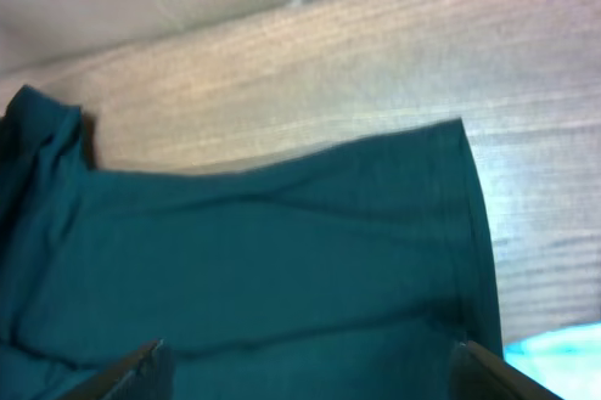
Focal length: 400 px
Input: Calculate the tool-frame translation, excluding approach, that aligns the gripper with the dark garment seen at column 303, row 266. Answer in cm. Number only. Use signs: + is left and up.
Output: 0.7, -11.8
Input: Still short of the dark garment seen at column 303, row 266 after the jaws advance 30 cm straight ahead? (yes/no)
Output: no
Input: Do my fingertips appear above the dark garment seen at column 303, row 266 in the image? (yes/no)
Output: no
